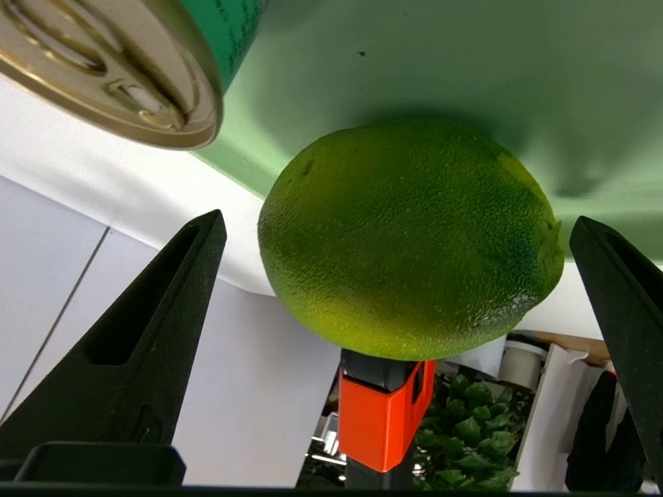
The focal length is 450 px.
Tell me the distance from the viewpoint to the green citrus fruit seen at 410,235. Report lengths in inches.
3.6 in
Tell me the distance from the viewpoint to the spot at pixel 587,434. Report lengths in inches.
120.6 in
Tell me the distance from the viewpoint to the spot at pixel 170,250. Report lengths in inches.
3.9 in
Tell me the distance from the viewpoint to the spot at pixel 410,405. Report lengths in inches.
17.9 in
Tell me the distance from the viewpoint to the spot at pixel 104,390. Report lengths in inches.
2.7 in
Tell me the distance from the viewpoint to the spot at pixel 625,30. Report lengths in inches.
2.9 in
